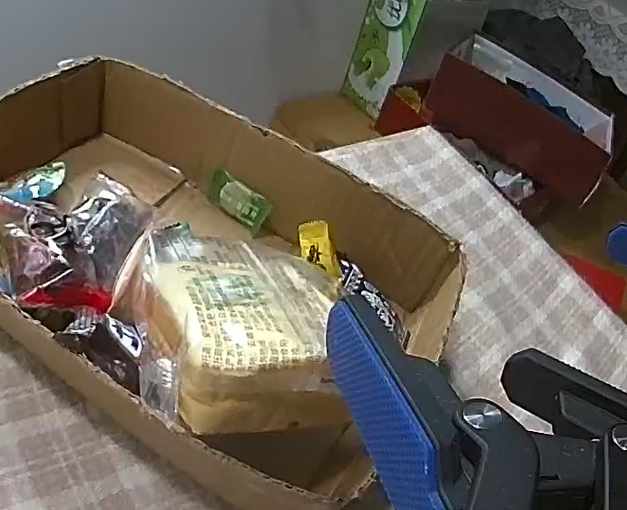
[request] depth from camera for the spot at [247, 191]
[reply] about 32.6 cm
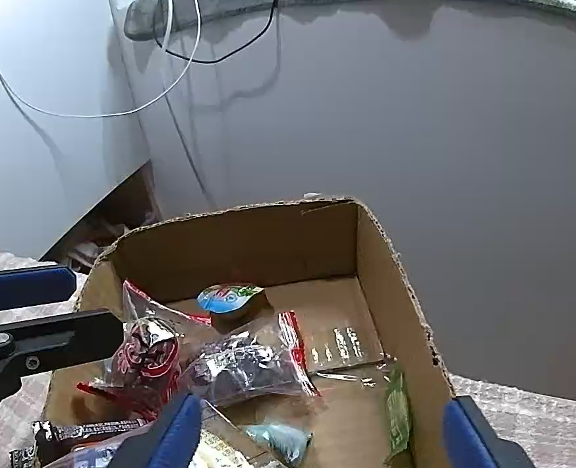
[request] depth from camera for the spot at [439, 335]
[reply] about 71.1 cm
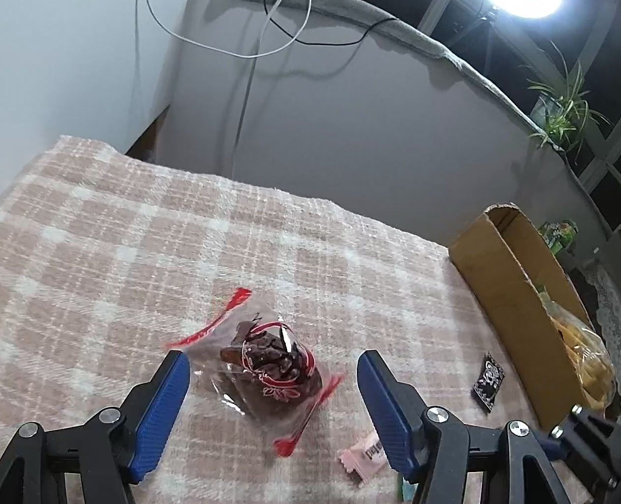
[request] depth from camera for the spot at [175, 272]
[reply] about 15.2 cm
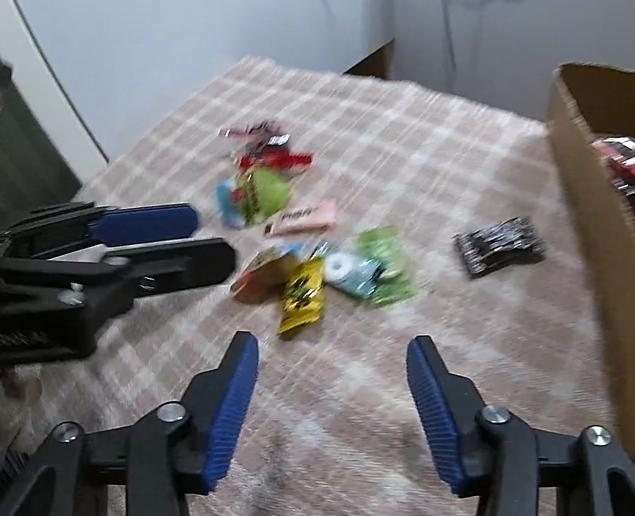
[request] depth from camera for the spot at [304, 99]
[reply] about 33.1 cm
